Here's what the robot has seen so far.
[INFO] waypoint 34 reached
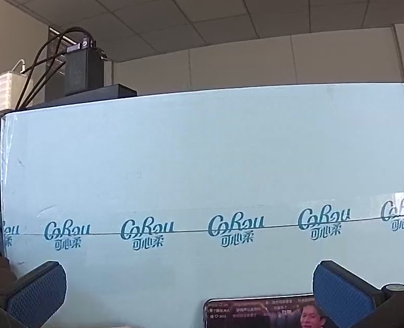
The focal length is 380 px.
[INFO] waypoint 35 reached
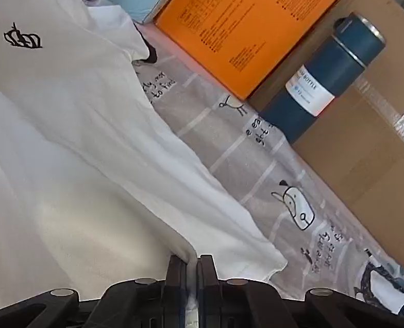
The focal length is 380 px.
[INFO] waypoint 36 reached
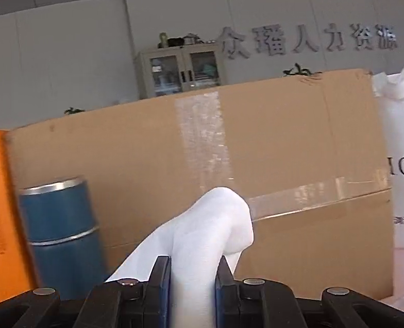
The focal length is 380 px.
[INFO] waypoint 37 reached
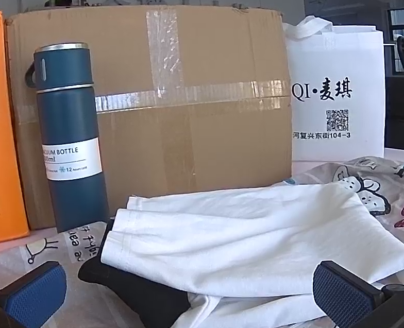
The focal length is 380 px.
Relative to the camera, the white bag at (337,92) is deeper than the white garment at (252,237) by 14 in.
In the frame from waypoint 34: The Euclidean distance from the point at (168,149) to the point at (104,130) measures 3 in.
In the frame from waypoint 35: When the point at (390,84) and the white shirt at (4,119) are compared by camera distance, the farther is the point at (390,84).
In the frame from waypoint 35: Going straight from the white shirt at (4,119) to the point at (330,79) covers 16 in.
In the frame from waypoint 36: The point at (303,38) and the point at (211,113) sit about 177 in from each other.
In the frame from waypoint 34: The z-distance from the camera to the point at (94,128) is 15 in.
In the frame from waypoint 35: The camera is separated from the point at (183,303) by 4 in.
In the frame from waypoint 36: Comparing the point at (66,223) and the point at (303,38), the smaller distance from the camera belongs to the point at (66,223).
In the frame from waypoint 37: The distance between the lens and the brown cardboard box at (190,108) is 21 in.
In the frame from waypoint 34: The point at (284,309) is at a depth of 13 in.
